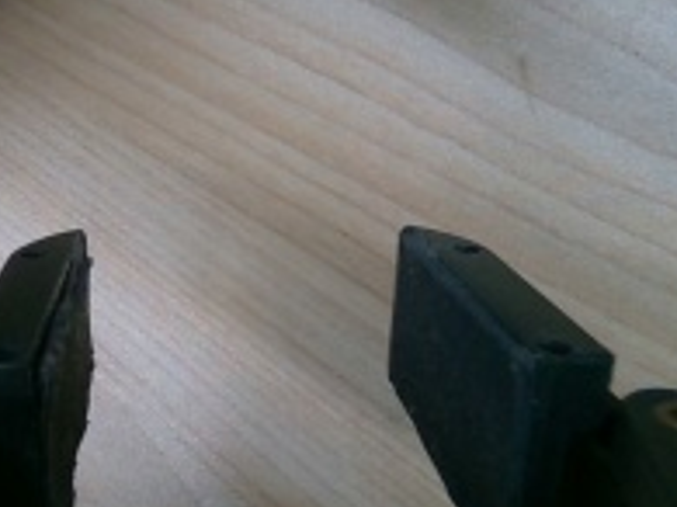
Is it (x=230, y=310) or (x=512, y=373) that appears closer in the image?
(x=512, y=373)

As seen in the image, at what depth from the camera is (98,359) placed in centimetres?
14.2

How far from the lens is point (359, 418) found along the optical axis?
14.2 cm

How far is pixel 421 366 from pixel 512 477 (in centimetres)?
2.2

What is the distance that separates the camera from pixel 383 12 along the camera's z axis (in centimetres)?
14.1

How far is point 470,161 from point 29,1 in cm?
9.0

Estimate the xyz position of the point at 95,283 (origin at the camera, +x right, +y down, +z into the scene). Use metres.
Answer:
(-0.047, 0.006, 0.141)

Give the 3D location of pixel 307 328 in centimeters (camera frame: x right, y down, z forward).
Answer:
(-0.6, 1.4, 14.2)

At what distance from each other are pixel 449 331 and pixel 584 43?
2.99 inches

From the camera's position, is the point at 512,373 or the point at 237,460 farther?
the point at 237,460

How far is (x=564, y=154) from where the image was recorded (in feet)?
0.465

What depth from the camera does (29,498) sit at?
68 mm

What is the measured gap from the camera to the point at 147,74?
141 millimetres

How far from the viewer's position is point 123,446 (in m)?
0.142

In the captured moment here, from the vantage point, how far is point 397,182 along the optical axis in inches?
5.57

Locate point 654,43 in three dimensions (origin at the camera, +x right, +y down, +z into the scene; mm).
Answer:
(53, -36, 141)

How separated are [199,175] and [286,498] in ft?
0.205

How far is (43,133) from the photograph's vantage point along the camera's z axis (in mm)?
141

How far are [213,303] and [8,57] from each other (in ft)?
0.211

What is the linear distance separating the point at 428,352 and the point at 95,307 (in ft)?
0.243
